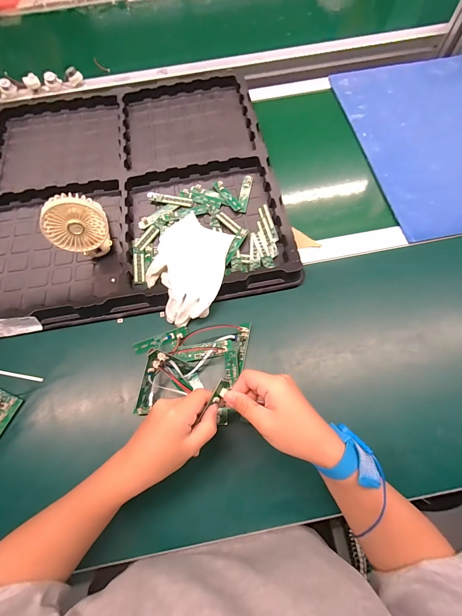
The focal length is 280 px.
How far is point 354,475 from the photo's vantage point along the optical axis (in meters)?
0.265

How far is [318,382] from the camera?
1.346ft

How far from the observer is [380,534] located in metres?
0.306

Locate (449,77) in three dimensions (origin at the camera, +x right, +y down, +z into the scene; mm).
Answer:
(484, -509, 628)

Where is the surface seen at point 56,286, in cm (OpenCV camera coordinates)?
(-29.1, -3.6, 47.2)

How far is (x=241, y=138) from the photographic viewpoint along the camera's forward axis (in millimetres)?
584

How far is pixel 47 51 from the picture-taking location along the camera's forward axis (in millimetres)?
1130

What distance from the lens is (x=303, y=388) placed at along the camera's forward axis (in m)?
0.409

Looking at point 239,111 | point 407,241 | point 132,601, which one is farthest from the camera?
point 239,111

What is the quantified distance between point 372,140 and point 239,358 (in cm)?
53.0

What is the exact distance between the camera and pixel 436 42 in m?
0.748

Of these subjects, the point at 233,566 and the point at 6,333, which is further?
the point at 6,333

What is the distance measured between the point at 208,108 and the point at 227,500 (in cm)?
74.8

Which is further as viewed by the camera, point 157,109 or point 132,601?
point 157,109

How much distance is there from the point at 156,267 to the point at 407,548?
0.462m

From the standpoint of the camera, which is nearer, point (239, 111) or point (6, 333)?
point (6, 333)

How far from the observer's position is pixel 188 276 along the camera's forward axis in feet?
1.414

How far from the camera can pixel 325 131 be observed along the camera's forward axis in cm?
60.9

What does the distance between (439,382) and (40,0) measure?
148.5 cm

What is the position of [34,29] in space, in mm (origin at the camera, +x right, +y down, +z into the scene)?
(-735, -1038, 1058)

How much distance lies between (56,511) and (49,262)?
374mm

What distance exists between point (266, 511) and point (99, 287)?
0.408 m

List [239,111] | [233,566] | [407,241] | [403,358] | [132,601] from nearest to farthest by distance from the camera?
[132,601], [233,566], [403,358], [407,241], [239,111]
